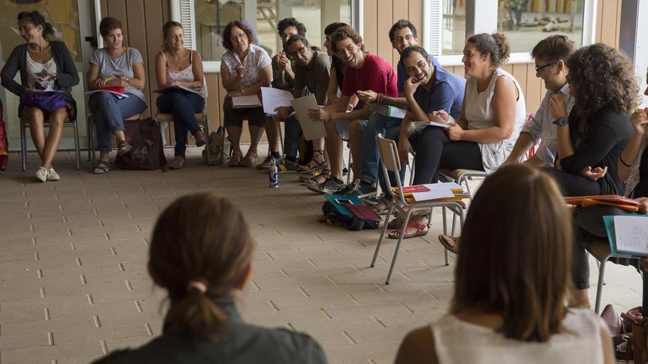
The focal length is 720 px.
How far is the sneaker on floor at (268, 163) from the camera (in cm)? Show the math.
Edges: (256, 168), (279, 155)
Physical size ~ 23.0 cm
Size in pixels = sqrt((279 - 256)**2 + (168 - 155)**2) = 26 px
Depth = focal length * physical size / size in pixels = 720 * 23.0 / 26 = 636.9 cm
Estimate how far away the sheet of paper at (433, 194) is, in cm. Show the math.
Edges: (413, 197), (453, 192)
Physical size ~ 19.2 cm
Size in pixels = sqrt((453 - 413)**2 + (197 - 192)**2) = 40 px
Depth = focal length * physical size / size in pixels = 720 * 19.2 / 40 = 345.6 cm
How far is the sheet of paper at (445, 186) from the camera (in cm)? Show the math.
Edges: (424, 186), (461, 186)
Physical size ~ 18.2 cm
Size in pixels = 461 - 424 = 37 px
Depth = focal length * physical size / size in pixels = 720 * 18.2 / 37 = 354.2 cm
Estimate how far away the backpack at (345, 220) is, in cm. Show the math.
Edges: (322, 205), (377, 227)
Physical size ~ 36.8 cm
Size in pixels = sqrt((377 - 322)**2 + (227 - 205)**2) = 59 px
Depth = focal length * physical size / size in pixels = 720 * 36.8 / 59 = 449.1 cm
